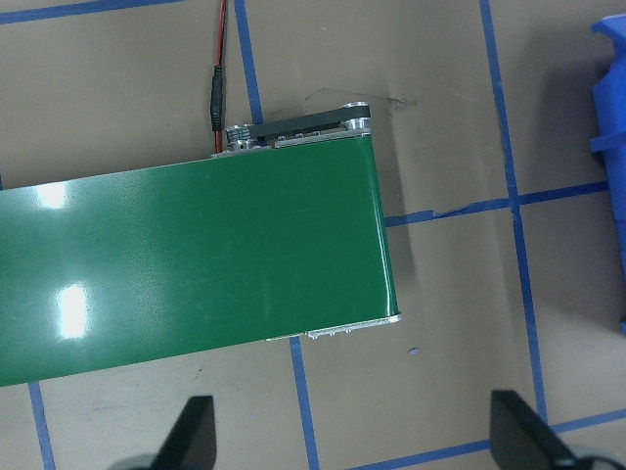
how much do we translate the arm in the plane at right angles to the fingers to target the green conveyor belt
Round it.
Jog 5 inches left and 1 inch up.
